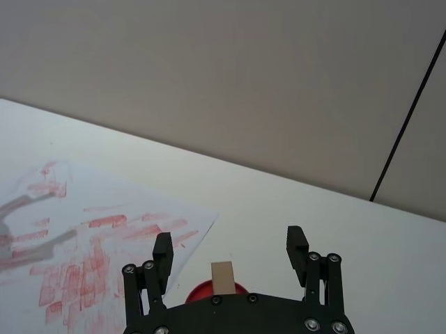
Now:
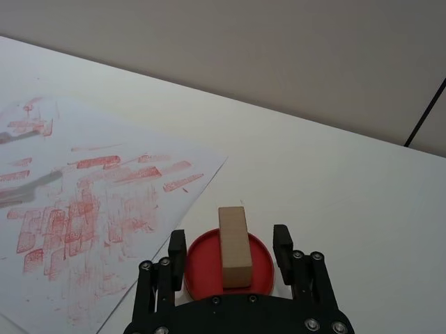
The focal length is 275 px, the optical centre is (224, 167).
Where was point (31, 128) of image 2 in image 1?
[47, 190]
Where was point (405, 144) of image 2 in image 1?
[371, 199]
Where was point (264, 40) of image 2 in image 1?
[248, 113]
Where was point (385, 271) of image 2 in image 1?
[351, 313]
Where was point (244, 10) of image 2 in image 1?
[231, 90]
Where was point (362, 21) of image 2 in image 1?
[325, 101]
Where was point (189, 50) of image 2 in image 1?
[185, 119]
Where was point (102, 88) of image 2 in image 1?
[109, 151]
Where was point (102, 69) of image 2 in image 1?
[108, 133]
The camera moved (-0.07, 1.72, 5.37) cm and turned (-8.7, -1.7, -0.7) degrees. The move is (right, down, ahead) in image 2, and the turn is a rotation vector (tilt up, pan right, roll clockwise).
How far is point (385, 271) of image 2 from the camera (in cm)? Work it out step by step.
Match in image 1: (351, 313)
Lens distortion: small
Corrected for the turn = (351, 313) rotated by (8.7, 1.7, 0.7) degrees = (351, 266)
Disparity in x = 351 - 385 = -34 px
Pixels from centre = 351 - 224 = 127 px
Depth = (focal length · move right - pixels from centre · move ahead) / disparity = (275 · (-0.07) - 127 · 5.37) / (-34) = (-19.25 - 681.99) / (-34) = -701.24 / (-34) = 20.6 cm
